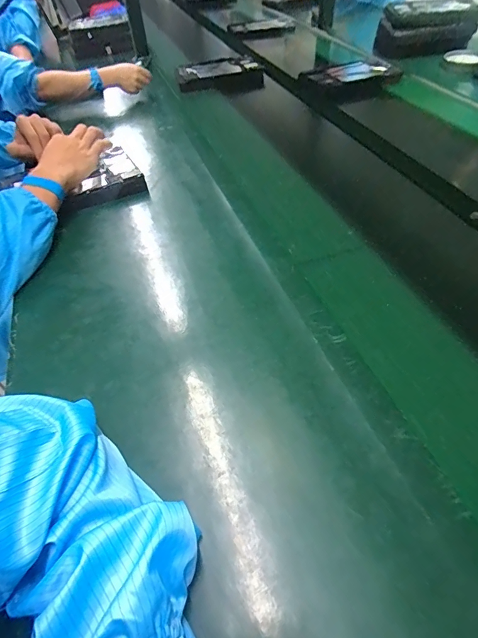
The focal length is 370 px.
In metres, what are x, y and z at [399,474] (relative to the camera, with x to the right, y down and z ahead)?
(0.144, 0.140, 0.331)

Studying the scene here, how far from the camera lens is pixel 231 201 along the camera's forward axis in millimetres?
644

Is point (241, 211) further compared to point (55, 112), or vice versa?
point (55, 112)

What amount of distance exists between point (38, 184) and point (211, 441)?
494 millimetres

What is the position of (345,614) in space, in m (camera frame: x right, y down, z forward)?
(0.079, 0.218, 0.272)

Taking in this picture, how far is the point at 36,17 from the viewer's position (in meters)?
1.257

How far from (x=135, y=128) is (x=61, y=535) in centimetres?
86.8

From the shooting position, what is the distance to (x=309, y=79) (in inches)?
39.63

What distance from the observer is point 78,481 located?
0.278 metres

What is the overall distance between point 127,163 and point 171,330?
0.410 metres

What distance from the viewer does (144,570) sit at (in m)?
0.234

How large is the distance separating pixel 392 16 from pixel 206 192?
90.7 cm

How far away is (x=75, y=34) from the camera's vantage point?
1.273 m

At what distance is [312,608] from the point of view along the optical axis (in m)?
0.274

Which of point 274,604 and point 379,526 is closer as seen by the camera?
point 274,604

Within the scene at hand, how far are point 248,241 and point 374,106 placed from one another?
31.29 inches

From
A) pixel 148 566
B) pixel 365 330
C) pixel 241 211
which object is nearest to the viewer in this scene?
pixel 148 566

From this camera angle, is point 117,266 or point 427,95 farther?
point 427,95

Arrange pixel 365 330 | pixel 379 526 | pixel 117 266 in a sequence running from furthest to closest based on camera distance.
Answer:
pixel 117 266, pixel 365 330, pixel 379 526

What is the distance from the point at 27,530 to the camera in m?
0.244

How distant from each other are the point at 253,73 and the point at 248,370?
0.996 meters

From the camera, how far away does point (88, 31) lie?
124.5 cm

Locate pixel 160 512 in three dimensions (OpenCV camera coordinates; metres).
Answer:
(-0.057, 0.141, 0.268)
